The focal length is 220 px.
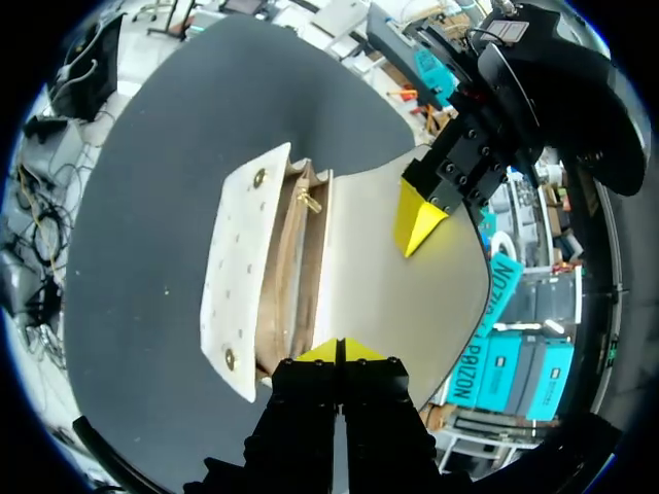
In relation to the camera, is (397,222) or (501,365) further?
(501,365)

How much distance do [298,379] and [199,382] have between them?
24.1 cm

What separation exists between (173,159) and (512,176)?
3134 millimetres

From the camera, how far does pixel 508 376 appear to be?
626mm

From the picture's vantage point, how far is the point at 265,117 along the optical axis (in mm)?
288

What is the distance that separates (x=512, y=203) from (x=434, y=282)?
285.8 centimetres

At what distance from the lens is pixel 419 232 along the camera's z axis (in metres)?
0.115

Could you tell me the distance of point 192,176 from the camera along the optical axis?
217mm

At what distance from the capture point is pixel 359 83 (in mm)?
472

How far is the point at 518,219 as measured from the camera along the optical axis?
192.6 cm

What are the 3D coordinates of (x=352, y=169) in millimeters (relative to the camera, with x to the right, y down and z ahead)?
(24, -176, 418)

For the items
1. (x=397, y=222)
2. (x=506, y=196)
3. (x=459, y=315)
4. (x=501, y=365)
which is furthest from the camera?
(x=506, y=196)

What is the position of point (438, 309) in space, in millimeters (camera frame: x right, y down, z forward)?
(51, 28, 105)

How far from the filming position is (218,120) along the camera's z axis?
237 millimetres

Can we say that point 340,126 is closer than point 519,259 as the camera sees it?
Yes

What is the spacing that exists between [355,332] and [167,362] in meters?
0.232

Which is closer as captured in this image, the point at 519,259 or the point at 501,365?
the point at 501,365

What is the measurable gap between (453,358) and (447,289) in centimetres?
3.6

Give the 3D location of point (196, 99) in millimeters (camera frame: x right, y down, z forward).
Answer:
(-215, -234, 207)

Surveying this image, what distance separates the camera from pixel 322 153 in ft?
1.202

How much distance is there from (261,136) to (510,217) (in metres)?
2.773

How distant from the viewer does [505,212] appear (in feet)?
6.791

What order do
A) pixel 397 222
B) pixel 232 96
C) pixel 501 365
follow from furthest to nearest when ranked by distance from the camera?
1. pixel 501 365
2. pixel 232 96
3. pixel 397 222
